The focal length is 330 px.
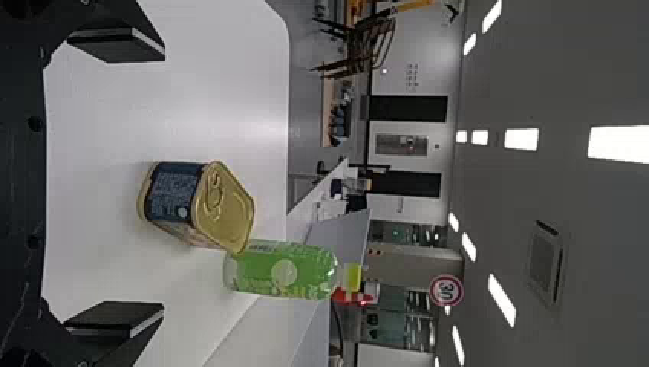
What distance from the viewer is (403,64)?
359.66 inches

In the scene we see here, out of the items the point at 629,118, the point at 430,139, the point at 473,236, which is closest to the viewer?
the point at 629,118

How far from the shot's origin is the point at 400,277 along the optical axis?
7604 millimetres

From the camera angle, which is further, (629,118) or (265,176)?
(629,118)

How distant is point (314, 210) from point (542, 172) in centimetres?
378.2

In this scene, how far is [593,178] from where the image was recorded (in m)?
2.98

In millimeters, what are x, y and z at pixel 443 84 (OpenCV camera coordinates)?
(3212, -2656, 8972)

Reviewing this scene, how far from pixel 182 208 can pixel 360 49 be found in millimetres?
4070

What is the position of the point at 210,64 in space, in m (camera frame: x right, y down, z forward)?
(-0.111, -0.115, 0.322)

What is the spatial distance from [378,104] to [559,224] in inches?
269.18

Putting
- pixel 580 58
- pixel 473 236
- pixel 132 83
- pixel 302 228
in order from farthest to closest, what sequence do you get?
1. pixel 473 236
2. pixel 580 58
3. pixel 302 228
4. pixel 132 83

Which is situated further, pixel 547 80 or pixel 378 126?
pixel 378 126

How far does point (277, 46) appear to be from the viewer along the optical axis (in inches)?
19.35

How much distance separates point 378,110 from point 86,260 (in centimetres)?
994.1

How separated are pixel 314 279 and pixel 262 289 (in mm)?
63

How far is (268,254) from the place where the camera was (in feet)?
1.23

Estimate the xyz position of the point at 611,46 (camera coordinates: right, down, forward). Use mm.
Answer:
(2520, -1197, 2888)

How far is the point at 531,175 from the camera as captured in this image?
4.27 meters

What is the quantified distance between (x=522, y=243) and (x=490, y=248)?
1313 millimetres

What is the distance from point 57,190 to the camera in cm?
18.1

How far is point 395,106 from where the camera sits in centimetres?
960.4

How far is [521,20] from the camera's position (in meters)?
5.03

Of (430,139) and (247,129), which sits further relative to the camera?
(430,139)
